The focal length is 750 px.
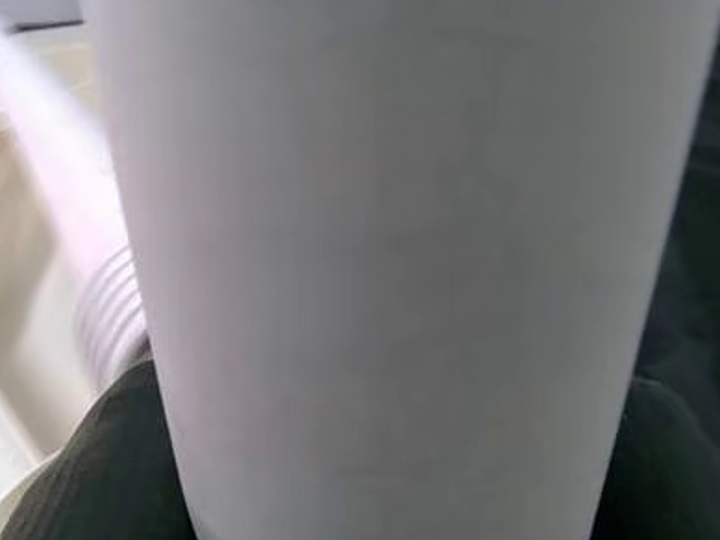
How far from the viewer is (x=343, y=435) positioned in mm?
50

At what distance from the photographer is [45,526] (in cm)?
5.7

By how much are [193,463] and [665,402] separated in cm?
4.4

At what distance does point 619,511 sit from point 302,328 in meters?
0.032

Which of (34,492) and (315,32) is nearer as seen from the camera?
(315,32)

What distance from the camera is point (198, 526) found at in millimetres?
60

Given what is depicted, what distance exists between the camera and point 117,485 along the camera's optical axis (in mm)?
59

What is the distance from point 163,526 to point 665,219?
0.146ft

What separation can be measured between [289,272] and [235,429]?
0.49 inches

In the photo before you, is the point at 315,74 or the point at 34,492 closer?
the point at 315,74

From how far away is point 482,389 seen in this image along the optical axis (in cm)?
5.0

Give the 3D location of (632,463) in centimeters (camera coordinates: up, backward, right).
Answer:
(-1.6, -6.4, 2.3)

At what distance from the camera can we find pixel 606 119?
0.046 metres

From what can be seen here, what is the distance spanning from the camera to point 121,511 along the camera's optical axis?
57 mm

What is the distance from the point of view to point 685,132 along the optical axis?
5.2 cm

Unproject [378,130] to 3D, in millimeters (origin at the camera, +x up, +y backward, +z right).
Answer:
(8, -43, 1)

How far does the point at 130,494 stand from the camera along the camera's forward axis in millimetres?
59

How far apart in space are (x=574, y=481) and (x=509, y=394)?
0.011m

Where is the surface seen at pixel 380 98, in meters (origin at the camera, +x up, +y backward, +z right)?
(0.010, -0.043, 0.001)
